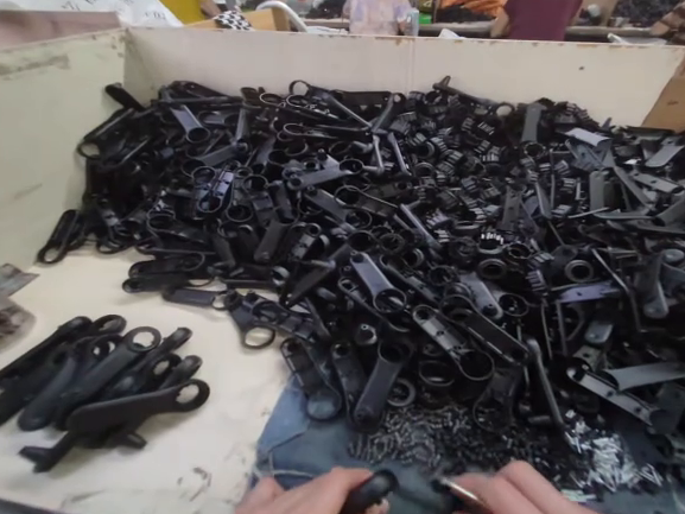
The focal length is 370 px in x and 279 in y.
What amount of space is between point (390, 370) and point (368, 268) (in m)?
0.124

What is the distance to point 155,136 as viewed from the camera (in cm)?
53.3

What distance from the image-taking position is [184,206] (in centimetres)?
50.8

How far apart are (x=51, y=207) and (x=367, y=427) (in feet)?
1.697

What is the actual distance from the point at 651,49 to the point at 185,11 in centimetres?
250.2

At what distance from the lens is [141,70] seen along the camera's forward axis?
1.809 ft

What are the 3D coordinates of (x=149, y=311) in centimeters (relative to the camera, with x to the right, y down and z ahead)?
(-21.2, 7.5, 46.2)

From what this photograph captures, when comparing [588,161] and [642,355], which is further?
[588,161]

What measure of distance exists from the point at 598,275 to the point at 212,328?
1.335 feet

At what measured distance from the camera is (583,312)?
0.362m

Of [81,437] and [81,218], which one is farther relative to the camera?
[81,218]

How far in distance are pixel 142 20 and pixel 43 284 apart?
2.004 ft

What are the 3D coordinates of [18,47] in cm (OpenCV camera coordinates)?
(-35.4, -30.6, 40.5)

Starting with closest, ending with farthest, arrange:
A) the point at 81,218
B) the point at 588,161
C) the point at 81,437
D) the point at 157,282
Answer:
the point at 81,437 → the point at 588,161 → the point at 157,282 → the point at 81,218

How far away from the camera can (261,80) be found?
521 mm

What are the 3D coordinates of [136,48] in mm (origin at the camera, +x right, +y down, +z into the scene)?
(-303, -408, 528)

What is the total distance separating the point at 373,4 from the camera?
5.645 ft

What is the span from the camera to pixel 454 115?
46.4 centimetres

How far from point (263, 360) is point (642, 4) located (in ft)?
10.681

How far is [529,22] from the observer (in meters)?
1.630

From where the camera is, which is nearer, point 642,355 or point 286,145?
point 642,355

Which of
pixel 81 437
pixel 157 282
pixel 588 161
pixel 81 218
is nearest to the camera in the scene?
pixel 81 437

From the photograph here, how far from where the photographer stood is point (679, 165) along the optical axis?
1.413 ft
